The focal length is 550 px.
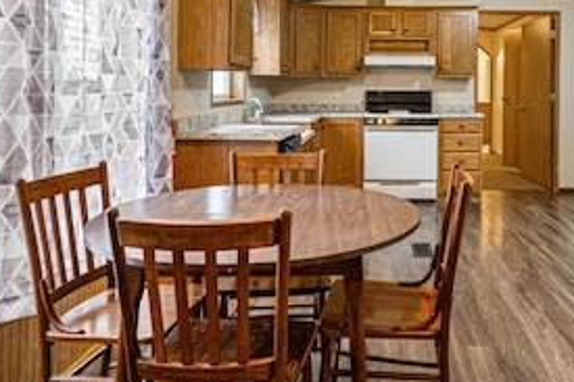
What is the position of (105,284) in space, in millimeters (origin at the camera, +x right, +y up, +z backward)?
(-790, -388, -2778)

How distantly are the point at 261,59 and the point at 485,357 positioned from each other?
372 cm

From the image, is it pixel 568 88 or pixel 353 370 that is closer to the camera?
pixel 353 370

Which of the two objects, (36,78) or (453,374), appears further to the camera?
(453,374)

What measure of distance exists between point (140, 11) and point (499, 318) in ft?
7.90

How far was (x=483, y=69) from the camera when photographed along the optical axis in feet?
33.0

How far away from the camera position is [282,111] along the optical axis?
6376 millimetres

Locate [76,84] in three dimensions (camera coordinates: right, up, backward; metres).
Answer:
(-0.83, 0.45, -2.34)

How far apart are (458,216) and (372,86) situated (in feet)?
15.6

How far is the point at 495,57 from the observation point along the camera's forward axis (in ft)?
29.7

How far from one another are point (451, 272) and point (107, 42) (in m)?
1.78

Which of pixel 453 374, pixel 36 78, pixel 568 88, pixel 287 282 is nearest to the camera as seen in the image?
pixel 287 282

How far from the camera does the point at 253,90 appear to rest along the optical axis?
6.04 m

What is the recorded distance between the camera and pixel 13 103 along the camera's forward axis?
191 cm

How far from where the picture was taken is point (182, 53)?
3.54m

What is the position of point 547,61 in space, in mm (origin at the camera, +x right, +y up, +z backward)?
(3090, 1517, -5979)

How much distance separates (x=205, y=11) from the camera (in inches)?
137

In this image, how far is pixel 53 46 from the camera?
6.88 ft

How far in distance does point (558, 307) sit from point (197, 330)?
2083mm

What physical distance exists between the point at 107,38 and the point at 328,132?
11.5 ft

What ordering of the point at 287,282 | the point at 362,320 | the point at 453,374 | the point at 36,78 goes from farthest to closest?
the point at 453,374
the point at 36,78
the point at 362,320
the point at 287,282

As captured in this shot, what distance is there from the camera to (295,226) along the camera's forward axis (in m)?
1.78

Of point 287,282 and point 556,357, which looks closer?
point 287,282
